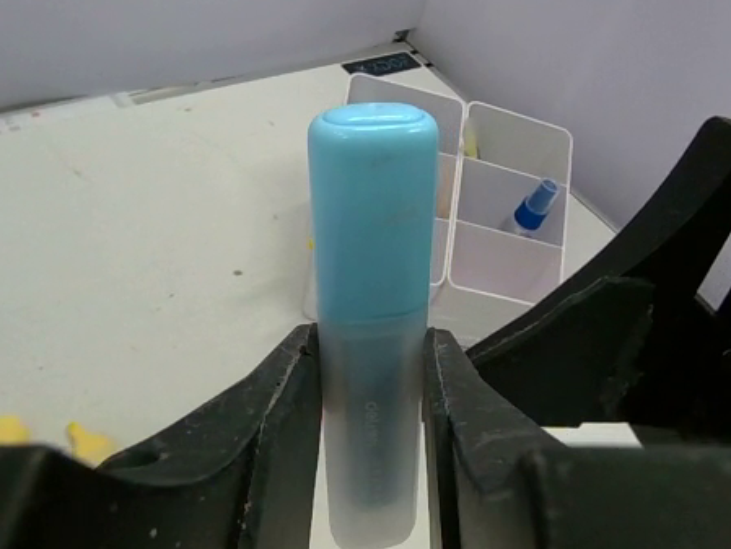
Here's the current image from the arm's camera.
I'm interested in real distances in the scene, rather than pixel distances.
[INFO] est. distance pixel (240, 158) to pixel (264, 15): 194 millimetres
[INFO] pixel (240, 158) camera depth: 604 millimetres
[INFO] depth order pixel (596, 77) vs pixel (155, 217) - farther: pixel (596, 77)
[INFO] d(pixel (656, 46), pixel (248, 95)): 426 millimetres
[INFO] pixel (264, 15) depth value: 694 millimetres
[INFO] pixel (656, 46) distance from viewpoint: 639 millimetres
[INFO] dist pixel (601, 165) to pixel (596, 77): 100 millimetres
